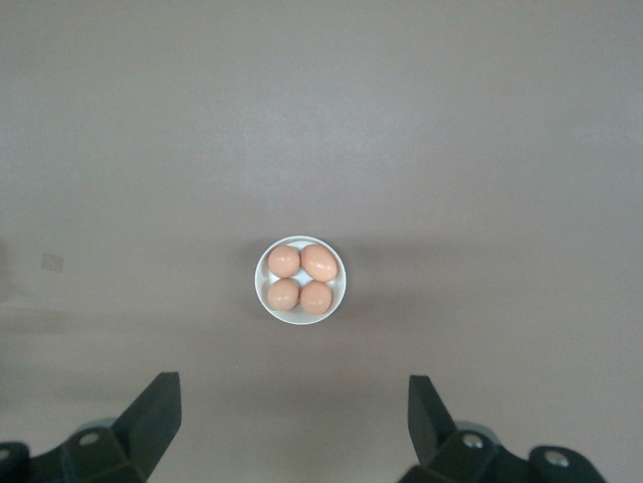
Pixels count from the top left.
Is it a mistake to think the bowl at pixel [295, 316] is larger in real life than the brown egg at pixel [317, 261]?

no

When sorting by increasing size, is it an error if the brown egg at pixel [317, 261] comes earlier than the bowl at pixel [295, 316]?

no

